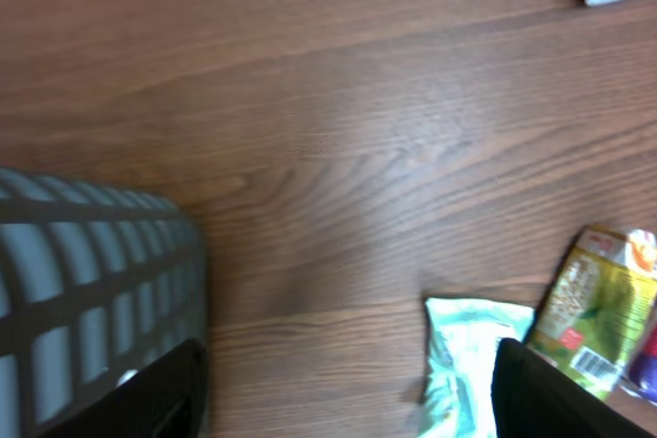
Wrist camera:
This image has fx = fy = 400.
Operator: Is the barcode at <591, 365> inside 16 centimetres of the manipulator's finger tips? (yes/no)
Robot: no
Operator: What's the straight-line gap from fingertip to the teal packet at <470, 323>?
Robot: About 240 millimetres.
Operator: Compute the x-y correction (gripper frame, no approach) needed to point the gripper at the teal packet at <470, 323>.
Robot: Right: 99 millimetres; down: 136 millimetres.
